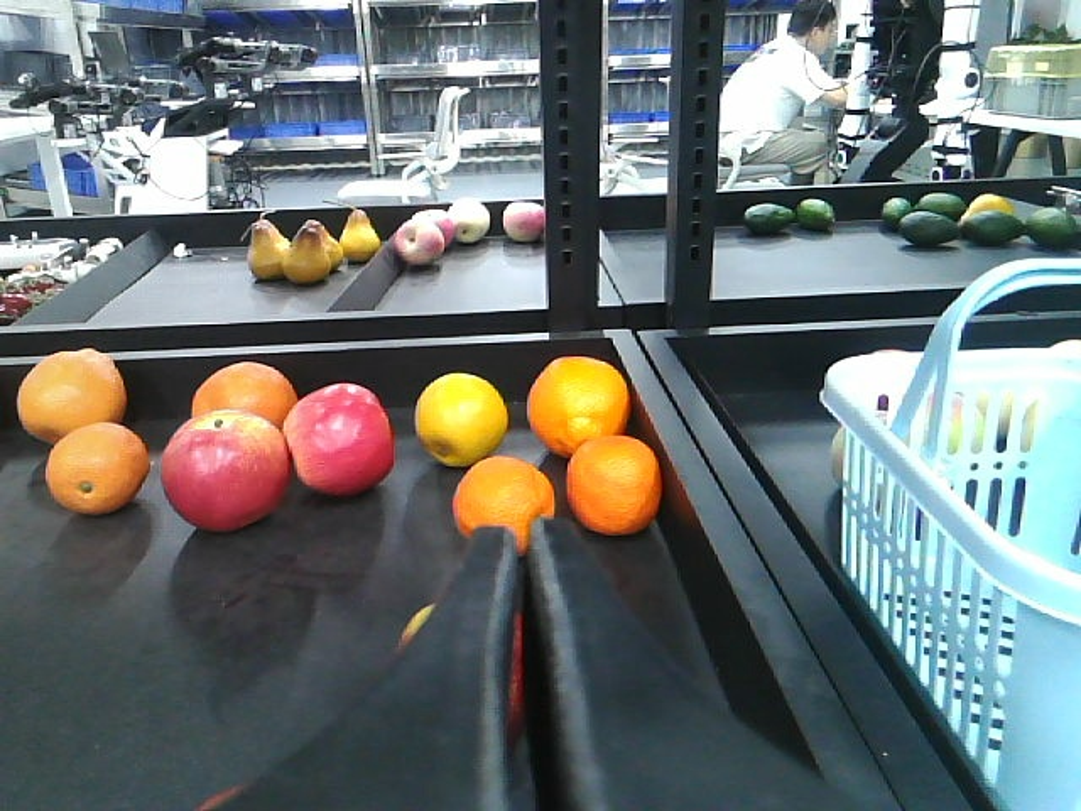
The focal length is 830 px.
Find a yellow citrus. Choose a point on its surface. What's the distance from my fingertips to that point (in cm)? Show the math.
Where the fingertips would meet: pixel (521, 578), depth: about 12.0 cm
Yellow citrus: pixel (460, 418), depth: about 71.6 cm
Forward = object depth - fingertip depth = 71.6 - 12.0 = 59.6 cm
Right of the fingertips: about -5.1 cm
Down from the fingertips: about 1.1 cm
Total distance = sqrt(forward^2 + right^2 + down^2) = sqrt(59.6^2 + (-5.1)^2 + 1.1^2) = 59.8 cm
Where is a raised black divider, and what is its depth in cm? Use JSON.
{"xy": [710, 509], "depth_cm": 54.5}
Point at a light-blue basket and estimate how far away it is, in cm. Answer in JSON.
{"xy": [946, 509], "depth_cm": 38.2}
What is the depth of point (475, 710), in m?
0.072
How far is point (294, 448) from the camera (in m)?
0.668
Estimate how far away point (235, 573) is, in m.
0.608
